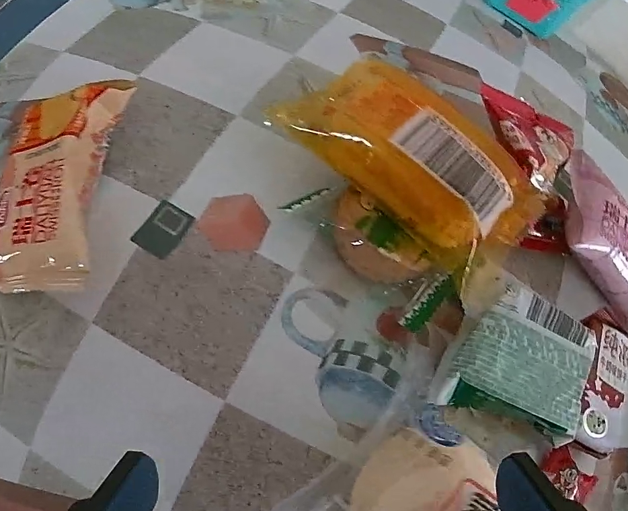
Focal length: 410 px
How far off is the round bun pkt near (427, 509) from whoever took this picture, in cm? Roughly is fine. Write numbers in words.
eleven centimetres
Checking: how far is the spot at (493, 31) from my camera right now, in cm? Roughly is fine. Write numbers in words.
twenty-nine centimetres
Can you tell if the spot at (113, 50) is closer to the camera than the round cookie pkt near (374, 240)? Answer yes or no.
no
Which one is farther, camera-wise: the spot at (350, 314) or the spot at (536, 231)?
the spot at (536, 231)
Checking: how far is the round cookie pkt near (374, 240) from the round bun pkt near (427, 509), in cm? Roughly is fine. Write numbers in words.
ten centimetres
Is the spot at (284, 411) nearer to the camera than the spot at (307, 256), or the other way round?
the spot at (284, 411)
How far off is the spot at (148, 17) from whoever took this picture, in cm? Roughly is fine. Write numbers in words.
twenty-two centimetres
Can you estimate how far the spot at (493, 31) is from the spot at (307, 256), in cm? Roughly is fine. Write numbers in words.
twenty-seven centimetres
